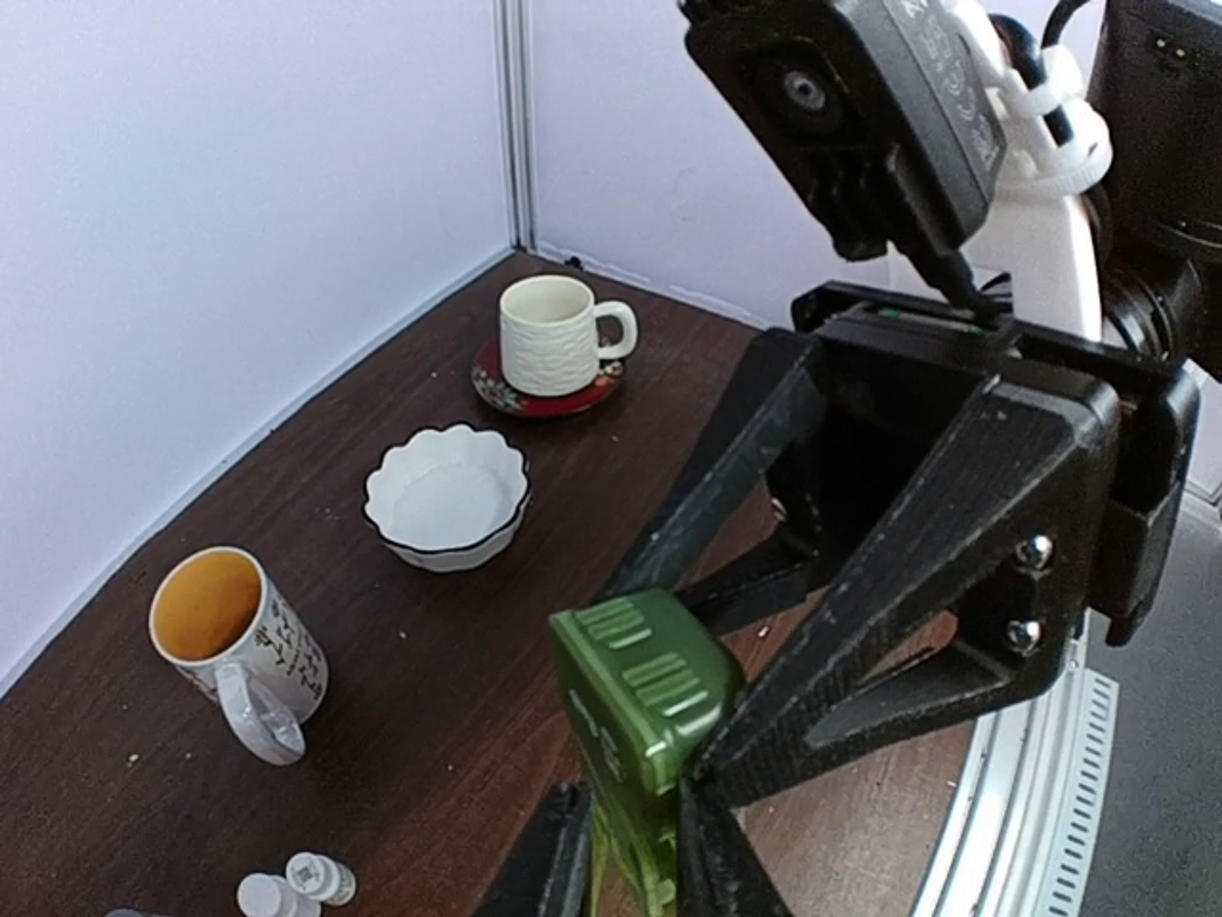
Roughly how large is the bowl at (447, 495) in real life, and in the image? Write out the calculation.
True span ≈ 13.6 cm
Opposite edges: (365, 512), (529, 487)
Span in the image = √((529 − 365)² + (512 − 487)²) = 166 px
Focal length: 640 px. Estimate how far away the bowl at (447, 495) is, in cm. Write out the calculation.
Depth = focal length × true span ÷ span in the image = 640 × 13.6 ÷ 166 = 52.4 cm
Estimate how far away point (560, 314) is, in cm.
62.7
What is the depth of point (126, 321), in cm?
44.2
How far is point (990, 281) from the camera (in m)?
0.112
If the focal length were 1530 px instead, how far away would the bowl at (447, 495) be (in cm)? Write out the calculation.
Depth = focal length × true span ÷ span in the image = 1530 × 13.6 ÷ 166 = 125.3 cm
